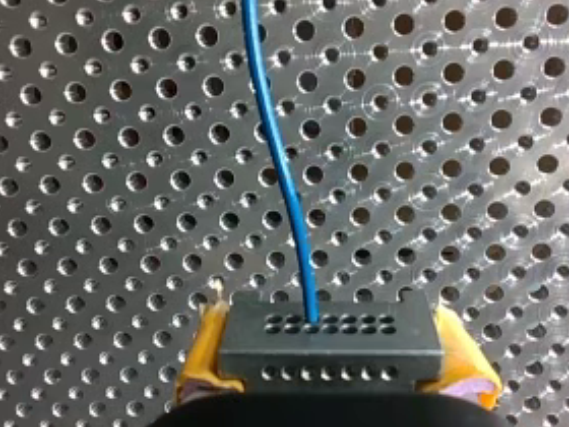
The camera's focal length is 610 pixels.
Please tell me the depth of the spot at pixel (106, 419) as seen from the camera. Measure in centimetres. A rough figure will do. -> 32 centimetres
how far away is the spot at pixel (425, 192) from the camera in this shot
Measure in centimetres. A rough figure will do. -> 27 centimetres
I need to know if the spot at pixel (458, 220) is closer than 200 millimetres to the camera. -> No
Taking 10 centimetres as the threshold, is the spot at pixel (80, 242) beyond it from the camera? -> Yes
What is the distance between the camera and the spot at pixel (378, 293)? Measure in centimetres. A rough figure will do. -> 28 centimetres
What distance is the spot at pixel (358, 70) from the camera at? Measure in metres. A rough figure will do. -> 0.26 metres
